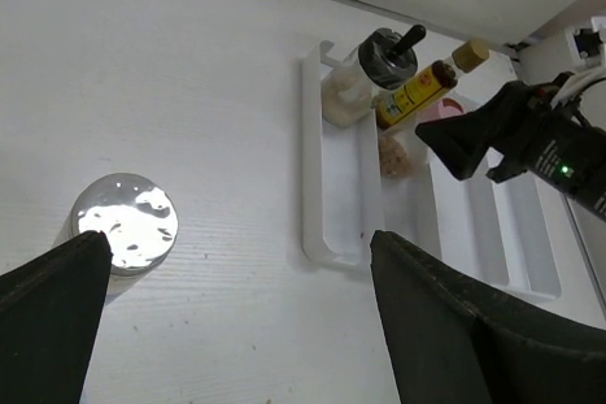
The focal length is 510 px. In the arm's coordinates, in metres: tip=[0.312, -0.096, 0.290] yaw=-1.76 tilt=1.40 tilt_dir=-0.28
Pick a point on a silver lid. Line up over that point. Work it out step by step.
Silver lid: pixel (123, 207)
Where the gripper would land: (72, 366)
Gap right in the image ≈ -0.008 m, ignoring height (the point only appears right of the landing spot because of the viewpoint)
Gap up in the image ≈ 0.064 m
Image right, in the arm's axes = (cos(yaw), sin(yaw)) = (cos(-1.76), sin(-1.76)) = (-0.188, -0.982)
Image up, in the arm's axes = (-sin(yaw), cos(yaw)) = (0.982, -0.188)
Move = gap right · image right + gap up · image up = -0.008 · (-0.188, -0.982) + 0.064 · (0.982, -0.188) = (0.064, -0.004) m
Goal = tip + move = (0.312, -0.096) + (0.064, -0.004) = (0.376, -0.100) m
Length of the move = √(0.064² + (-0.004)²) = 0.064 m
Lined up to begin with (within 0.02 m)? 0.064 ≥ 0.02, so no
